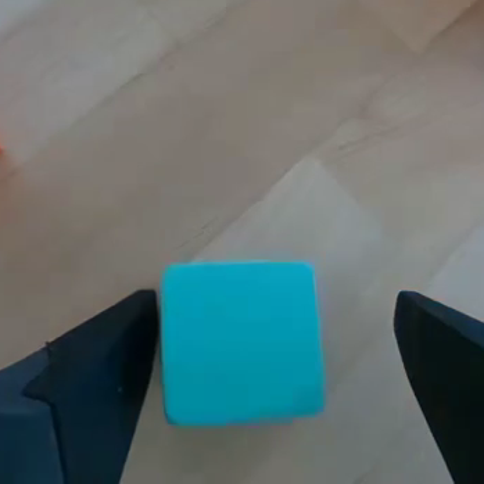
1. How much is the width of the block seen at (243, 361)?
0.029 metres
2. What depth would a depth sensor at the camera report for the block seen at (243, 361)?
0.081 metres
